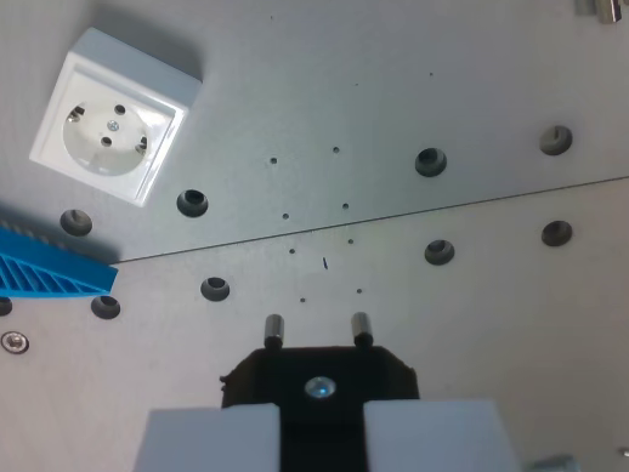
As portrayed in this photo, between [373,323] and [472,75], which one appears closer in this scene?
[472,75]

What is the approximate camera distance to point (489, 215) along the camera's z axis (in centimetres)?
44.1

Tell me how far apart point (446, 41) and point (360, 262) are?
0.137m

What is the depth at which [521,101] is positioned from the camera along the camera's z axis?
16.10 inches

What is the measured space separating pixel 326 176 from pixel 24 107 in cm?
16.5

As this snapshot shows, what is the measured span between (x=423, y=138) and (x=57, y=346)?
0.852 ft

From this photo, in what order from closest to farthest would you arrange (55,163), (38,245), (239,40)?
(55,163) → (239,40) → (38,245)

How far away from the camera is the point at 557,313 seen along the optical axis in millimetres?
477

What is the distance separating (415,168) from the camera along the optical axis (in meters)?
0.424

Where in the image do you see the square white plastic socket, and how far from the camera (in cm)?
[114,117], 37.0 cm

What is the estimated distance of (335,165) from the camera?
16.61 inches

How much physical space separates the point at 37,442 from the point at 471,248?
317 mm

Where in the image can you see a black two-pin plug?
[319,381]

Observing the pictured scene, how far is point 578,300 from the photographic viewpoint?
473 mm

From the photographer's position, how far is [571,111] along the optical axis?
413mm

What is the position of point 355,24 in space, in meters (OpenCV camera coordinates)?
(0.021, -0.108, 0.385)

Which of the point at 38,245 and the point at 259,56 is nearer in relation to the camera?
the point at 259,56

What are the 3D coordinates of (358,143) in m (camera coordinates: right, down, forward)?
(0.024, -0.051, 0.416)

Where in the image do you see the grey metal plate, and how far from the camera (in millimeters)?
(421,35), 389 millimeters

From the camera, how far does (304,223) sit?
438 millimetres
